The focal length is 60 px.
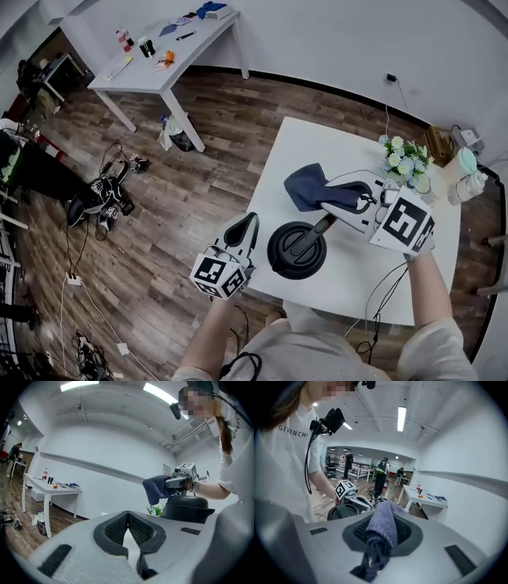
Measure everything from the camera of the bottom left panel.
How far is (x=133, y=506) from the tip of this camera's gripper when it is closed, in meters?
1.652

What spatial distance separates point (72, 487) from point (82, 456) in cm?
86.9

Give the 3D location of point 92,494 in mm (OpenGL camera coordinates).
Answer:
(-882, -324, -1384)

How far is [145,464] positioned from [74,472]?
204.3 cm

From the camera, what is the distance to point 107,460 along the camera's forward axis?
1495 mm

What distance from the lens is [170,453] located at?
7.108 feet

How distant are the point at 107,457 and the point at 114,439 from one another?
66.8cm

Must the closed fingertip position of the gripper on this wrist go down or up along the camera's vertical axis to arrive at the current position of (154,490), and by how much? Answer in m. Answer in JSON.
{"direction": "up", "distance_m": 0.027}

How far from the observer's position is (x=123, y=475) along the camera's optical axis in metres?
1.632

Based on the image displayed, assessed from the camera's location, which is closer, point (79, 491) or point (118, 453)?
point (79, 491)

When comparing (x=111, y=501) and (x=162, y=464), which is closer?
(x=111, y=501)

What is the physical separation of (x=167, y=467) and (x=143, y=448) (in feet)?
3.719

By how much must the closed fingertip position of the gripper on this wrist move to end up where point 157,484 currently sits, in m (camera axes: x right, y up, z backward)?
(0.091, 0.044, -0.074)

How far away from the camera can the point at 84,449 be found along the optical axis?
136.9cm

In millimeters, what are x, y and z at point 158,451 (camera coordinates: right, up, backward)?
(1151, 1132, -1968)

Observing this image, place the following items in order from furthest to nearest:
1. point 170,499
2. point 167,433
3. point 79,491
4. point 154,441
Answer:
point 154,441
point 167,433
point 79,491
point 170,499

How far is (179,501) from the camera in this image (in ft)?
0.282

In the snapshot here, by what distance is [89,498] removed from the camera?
4.430 ft

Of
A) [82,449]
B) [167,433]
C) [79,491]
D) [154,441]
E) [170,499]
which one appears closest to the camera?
[170,499]

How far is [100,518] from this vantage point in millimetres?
74

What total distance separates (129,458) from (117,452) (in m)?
0.395

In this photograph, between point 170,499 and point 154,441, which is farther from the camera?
point 154,441

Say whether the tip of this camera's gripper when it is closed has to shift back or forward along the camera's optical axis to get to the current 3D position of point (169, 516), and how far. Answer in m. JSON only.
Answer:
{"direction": "back", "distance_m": 0.019}

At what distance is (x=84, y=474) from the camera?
1.380 m

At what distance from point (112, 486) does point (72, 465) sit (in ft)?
4.232

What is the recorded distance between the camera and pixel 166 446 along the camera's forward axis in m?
1.978

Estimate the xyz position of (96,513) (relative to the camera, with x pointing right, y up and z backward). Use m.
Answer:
(-0.812, -0.830, -1.355)
